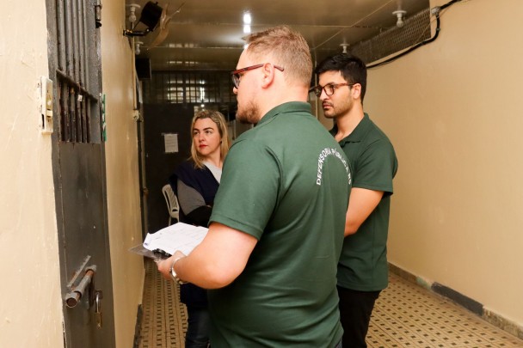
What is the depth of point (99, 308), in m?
1.253
